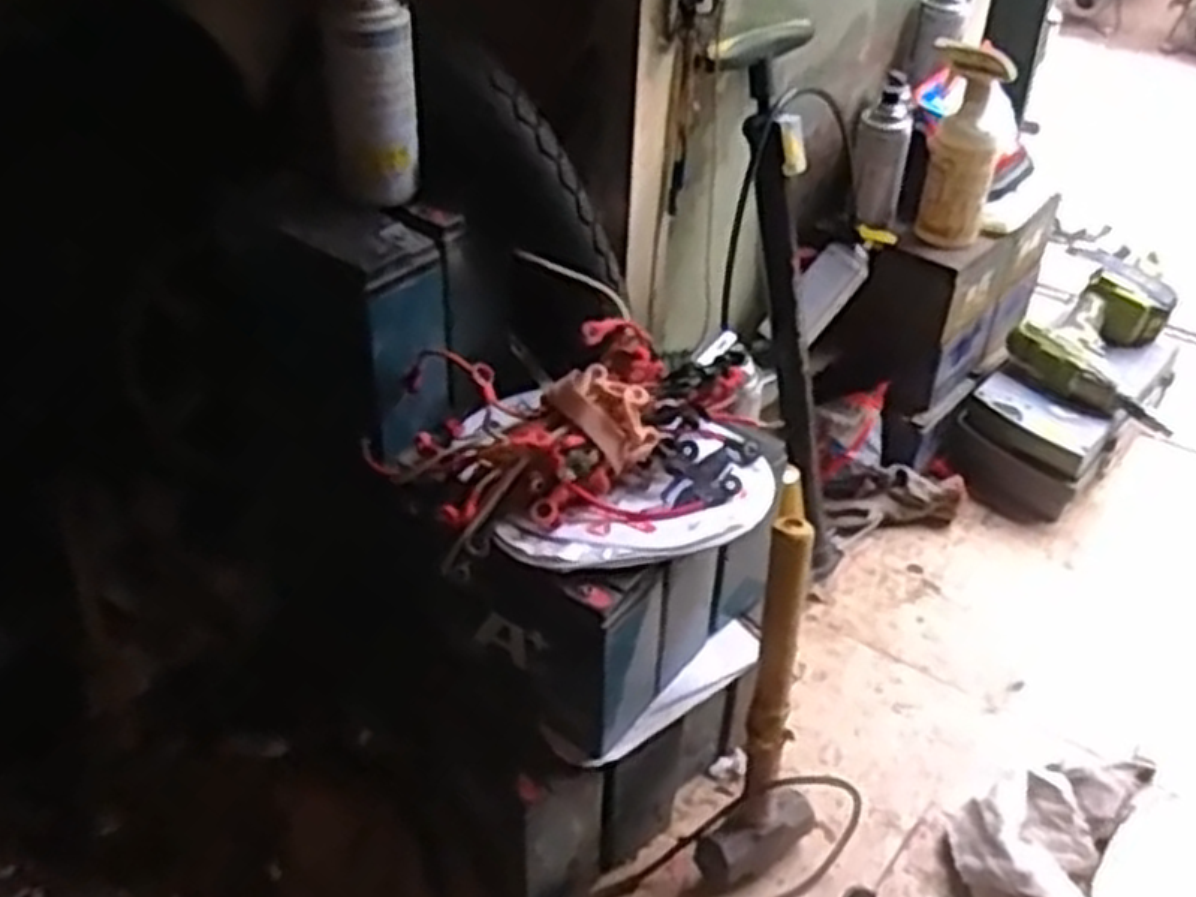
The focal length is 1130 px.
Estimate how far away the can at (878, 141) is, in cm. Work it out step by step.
Edge pixels: (894, 70), (867, 228)
True size across the line of sight ≈ 18.5 cm
Apparent size = √((894 − 867)² + (228 − 70)²) = 160 px
Distance from the camera = focal length × true size / apparent size = 1130 × 18.5 / 160 = 130.7 cm
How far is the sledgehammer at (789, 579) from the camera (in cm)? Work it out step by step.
Edge pixels: (799, 478), (702, 885)
True size across the line of sight ≈ 33.7 cm
Apparent size = √((799 − 702)² + (885 − 478)²) = 418 px
Distance from the camera = focal length × true size / apparent size = 1130 × 33.7 / 418 = 91.1 cm
